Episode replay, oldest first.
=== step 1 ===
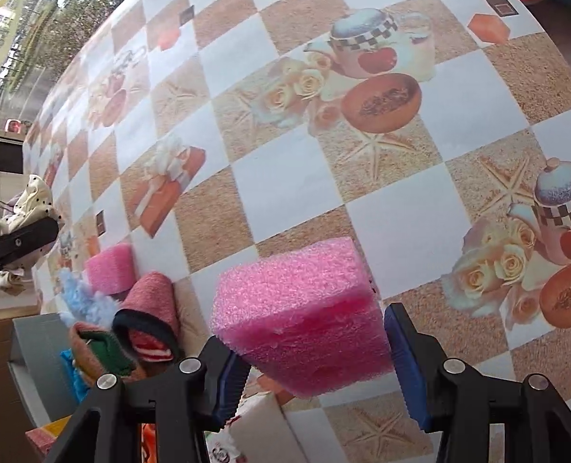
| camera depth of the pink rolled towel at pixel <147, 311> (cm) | 21 |
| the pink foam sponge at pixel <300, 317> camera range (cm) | 8 |
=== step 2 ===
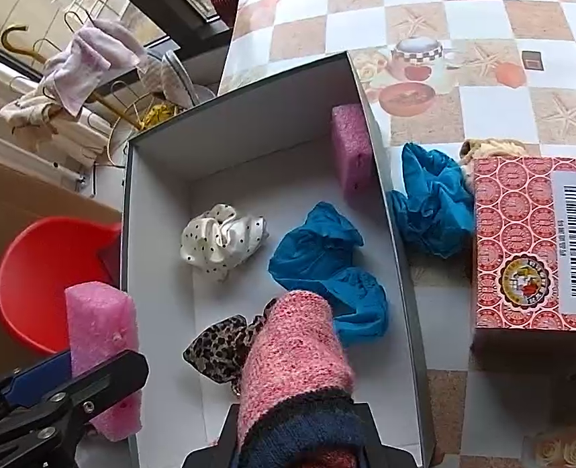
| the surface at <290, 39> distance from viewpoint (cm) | 44 |
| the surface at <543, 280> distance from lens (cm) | 14 |
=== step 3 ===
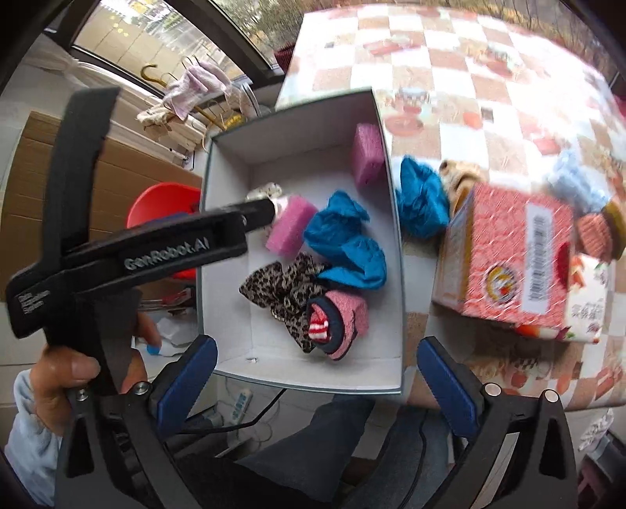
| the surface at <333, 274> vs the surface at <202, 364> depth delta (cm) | 16 |
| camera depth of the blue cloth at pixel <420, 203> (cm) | 22 |
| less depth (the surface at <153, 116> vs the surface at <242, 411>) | surface at <153, 116> |
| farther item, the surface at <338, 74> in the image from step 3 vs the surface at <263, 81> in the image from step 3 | surface at <263, 81> in the image from step 3 |
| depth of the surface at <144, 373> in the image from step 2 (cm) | 17 |
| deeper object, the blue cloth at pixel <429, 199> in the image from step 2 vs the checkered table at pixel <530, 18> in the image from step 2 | checkered table |
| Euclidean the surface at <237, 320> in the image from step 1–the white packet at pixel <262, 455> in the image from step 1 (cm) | 14 |
